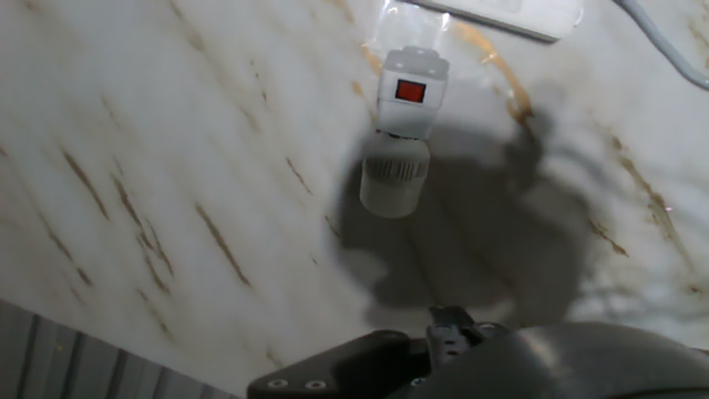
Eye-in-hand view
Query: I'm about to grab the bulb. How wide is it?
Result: 0.045 m
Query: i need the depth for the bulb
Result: 0.357 m
